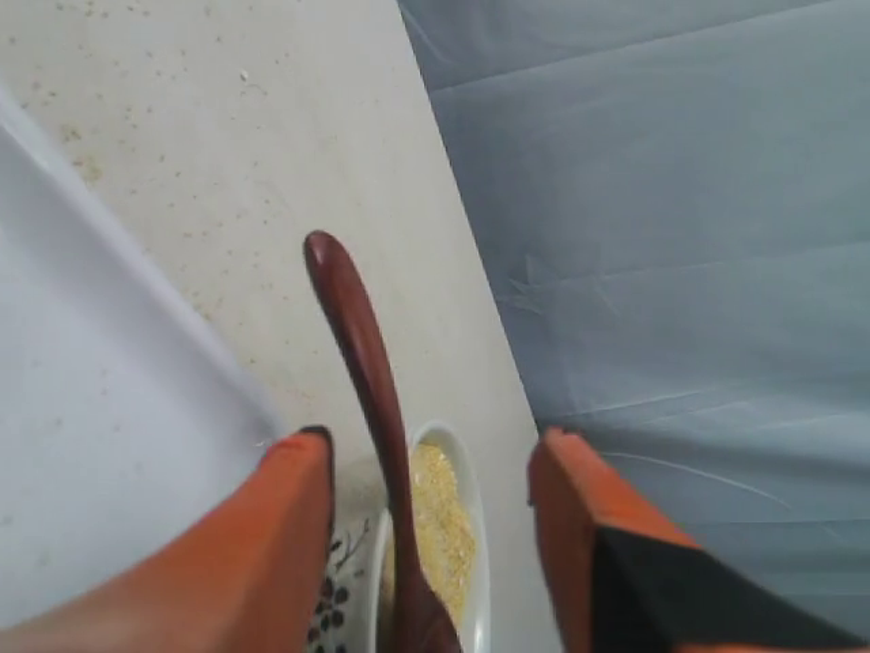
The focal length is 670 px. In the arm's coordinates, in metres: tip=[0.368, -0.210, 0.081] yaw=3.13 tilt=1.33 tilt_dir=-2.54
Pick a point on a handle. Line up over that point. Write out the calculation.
Handle: pixel (356, 327)
Going straight down, the gripper lands at: (41, 471)
Gap right in the image ~ 0.027 m
Gap up in the image ~ 0.033 m
Image right, in the arm's axes = (cos(yaw), sin(yaw)) = (cos(3.13), sin(3.13)) = (-1.000, 0.012)
Image up, in the arm's axes = (-sin(yaw), cos(yaw)) = (-0.012, -1.000)
Move = gap right * image right + gap up * image up = 0.027 * (-1.000, 0.012) + 0.033 * (-0.012, -1.000) = (-0.027, -0.033) m
New position = tip + move = (0.368, -0.210) + (-0.027, -0.033) = (0.341, -0.243) m
Length of the move = sqrt((-0.027)**2 + (-0.033)**2) = 0.043 m
Already lined up (within 0.02 m)? 0.043 >= 0.02, so no
